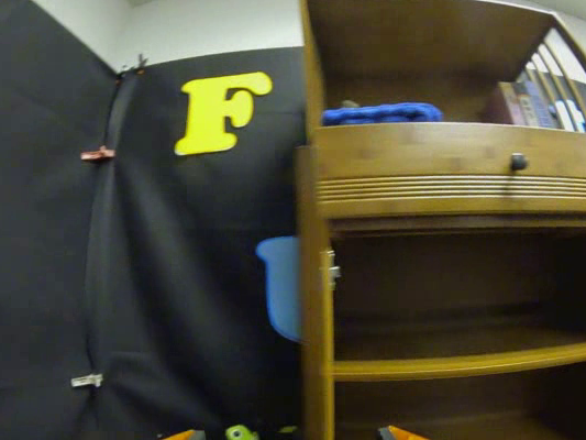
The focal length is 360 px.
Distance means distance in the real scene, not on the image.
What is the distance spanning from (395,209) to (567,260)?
60.7 cm

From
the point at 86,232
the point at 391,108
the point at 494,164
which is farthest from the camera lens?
the point at 86,232

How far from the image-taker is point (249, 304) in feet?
2.71

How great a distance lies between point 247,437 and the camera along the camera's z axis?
509mm

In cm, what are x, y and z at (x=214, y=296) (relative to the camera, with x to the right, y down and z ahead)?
(-19.5, 21.3, 84.0)

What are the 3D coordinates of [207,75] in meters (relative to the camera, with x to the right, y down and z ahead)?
(-0.273, -0.545, 1.043)

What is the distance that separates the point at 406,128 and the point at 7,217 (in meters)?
0.83

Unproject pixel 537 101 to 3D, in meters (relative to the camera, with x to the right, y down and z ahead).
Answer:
(0.573, -0.348, 0.652)

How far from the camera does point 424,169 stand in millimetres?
427

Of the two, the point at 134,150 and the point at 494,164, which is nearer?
the point at 494,164

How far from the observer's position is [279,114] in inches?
37.80

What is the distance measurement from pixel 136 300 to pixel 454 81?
3.669 feet

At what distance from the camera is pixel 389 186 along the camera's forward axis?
1.414ft

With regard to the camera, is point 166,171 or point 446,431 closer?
point 446,431

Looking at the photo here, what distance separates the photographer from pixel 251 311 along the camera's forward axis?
0.82 m

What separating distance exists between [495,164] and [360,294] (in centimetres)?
47.0

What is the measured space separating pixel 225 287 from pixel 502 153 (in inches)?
27.21

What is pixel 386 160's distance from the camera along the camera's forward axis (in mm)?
440

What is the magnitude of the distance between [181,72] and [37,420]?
1229mm

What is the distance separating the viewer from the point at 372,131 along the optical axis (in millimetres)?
453

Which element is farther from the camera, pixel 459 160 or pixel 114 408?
pixel 114 408

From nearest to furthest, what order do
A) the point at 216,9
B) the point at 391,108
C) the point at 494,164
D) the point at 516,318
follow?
the point at 494,164 → the point at 391,108 → the point at 516,318 → the point at 216,9

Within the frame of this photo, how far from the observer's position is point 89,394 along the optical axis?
0.72m
